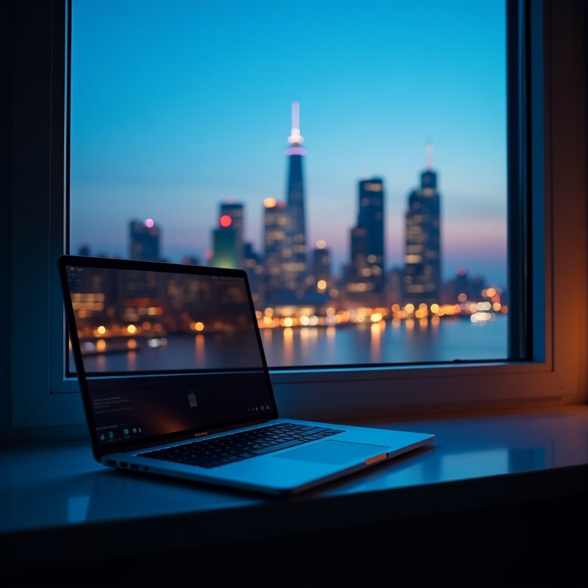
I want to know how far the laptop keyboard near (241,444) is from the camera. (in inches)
34 in.

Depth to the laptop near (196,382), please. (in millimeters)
952 mm.

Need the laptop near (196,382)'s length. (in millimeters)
376 mm.

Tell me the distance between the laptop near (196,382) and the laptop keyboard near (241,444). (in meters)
0.12 m.

